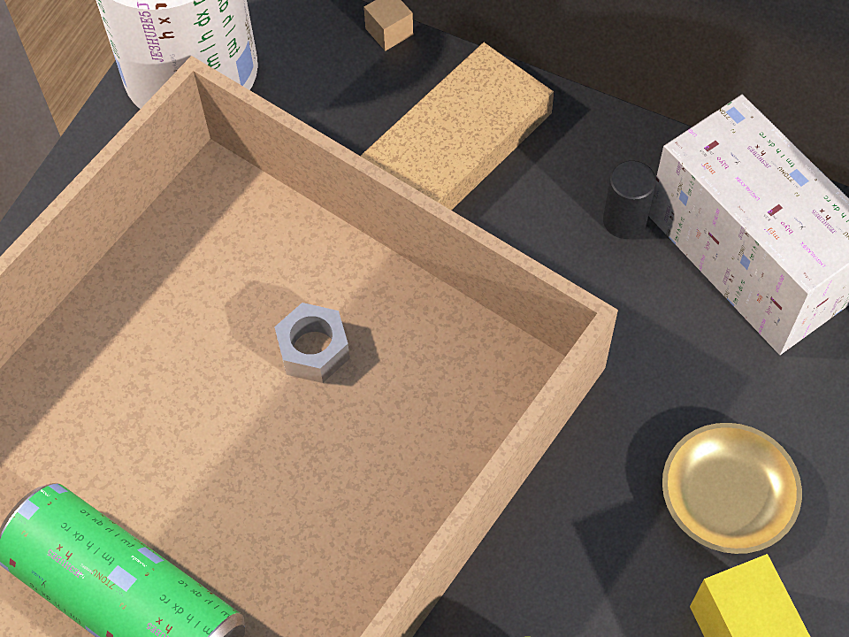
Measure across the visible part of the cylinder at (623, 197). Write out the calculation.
Physical size ≈ 2.6 cm
Edges: (607, 194), (650, 204)
Size in pixels = √((650 - 607)² + (204 - 194)²) = 44 px
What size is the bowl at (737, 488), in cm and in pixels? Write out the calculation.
Physical size ≈ 7.7 cm
Edges: (662, 488), (801, 488)
Size in pixels = 801 - 662 = 139 px
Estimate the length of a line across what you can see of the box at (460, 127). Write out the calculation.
Physical size ≈ 6.3 cm
Edges: (428, 94), (497, 165)
Size in pixels = √((497 - 428)² + (165 - 94)²) = 99 px
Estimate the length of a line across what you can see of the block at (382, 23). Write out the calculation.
Physical size ≈ 3.0 cm
Edges: (369, 31), (408, 9)
Size in pixels = √((408 - 369)² + (31 - 9)²) = 45 px
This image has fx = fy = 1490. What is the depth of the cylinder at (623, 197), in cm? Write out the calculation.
Distance = focal length · physical size / size in pixels = 1490 · 2.6 / 44 = 88.0 cm
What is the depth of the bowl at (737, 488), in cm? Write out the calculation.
Distance = focal length · physical size / size in pixels = 1490 · 7.7 / 139 = 82.5 cm
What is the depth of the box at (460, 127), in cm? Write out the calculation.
Distance = focal length · physical size / size in pixels = 1490 · 6.3 / 99 = 94.8 cm
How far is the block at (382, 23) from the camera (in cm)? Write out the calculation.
Distance = focal length · physical size / size in pixels = 1490 · 3.0 / 45 = 99.3 cm
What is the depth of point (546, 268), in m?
0.822
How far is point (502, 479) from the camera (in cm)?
78.6
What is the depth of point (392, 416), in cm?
86.1
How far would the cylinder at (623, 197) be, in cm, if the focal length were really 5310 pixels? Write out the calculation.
Distance = focal length · physical size / size in pixels = 5310 · 2.6 / 44 = 313.8 cm
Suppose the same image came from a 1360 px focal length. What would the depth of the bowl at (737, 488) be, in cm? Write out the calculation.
Distance = focal length · physical size / size in pixels = 1360 · 7.7 / 139 = 75.3 cm
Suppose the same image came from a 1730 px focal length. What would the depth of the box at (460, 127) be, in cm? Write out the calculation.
Distance = focal length · physical size / size in pixels = 1730 · 6.3 / 99 = 110.1 cm
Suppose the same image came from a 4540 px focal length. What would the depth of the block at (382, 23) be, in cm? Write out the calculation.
Distance = focal length · physical size / size in pixels = 4540 · 3.0 / 45 = 302.7 cm
